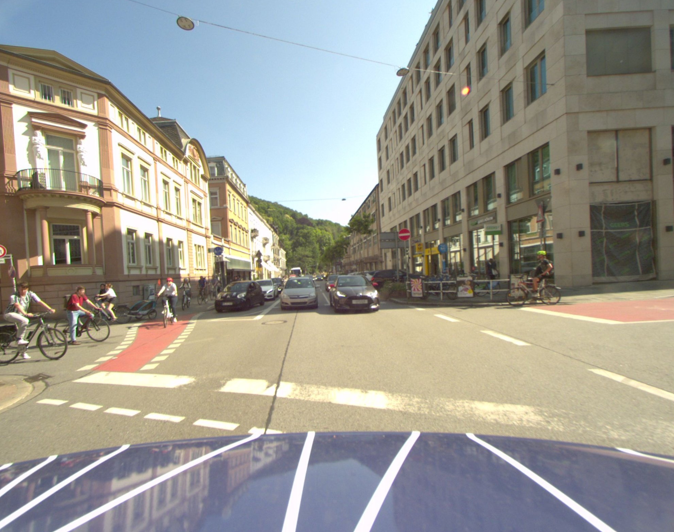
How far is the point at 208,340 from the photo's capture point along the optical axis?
8134 millimetres

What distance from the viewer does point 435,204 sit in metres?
33.9

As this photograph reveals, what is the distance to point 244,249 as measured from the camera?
47.5 m

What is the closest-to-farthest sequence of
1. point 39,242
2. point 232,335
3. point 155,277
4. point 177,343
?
point 177,343 < point 232,335 < point 39,242 < point 155,277

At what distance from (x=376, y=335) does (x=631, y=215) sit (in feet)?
55.9

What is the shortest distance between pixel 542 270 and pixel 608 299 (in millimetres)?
3448

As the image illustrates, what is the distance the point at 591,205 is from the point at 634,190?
8.02 ft

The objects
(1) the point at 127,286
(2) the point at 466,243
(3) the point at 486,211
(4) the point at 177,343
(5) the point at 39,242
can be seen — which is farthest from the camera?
(2) the point at 466,243

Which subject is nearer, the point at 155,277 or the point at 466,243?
the point at 155,277

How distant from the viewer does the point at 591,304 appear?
12.4 metres

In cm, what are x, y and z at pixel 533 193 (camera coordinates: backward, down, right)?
(-1934, -421, 1129)

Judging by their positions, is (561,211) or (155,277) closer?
(561,211)

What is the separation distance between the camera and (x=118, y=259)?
51.6 feet

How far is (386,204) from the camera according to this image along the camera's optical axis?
173ft

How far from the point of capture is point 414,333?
8094 mm

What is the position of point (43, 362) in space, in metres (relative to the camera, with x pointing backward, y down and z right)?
(-6.20, 2.14, -6.50)

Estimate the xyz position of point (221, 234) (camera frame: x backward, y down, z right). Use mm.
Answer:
(-39252, -4025, -15313)

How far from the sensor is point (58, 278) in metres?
12.9

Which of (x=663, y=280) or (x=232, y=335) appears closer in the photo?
(x=232, y=335)

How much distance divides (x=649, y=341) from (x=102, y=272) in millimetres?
20306

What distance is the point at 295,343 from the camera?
24.3ft

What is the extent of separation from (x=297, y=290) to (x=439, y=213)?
73.1 ft

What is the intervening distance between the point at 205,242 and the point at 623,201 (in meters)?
30.5
